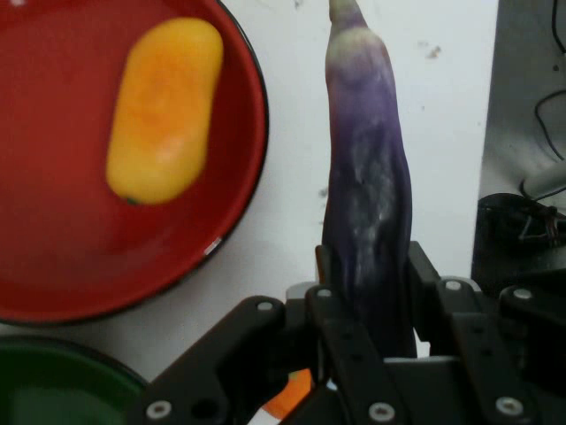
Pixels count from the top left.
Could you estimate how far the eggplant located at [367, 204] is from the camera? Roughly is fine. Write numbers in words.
Eighteen centimetres.
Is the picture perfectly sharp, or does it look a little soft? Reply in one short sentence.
The picture looks a little soft and slightly blurry.
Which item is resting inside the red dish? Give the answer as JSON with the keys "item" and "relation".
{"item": "yellow-orange mango-like fruit", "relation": "in the red dish"}
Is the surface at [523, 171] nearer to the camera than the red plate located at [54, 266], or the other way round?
The red plate located at [54, 266].
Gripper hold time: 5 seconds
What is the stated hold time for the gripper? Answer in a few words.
5 seconds
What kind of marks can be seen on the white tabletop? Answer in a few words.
Small dark smudges
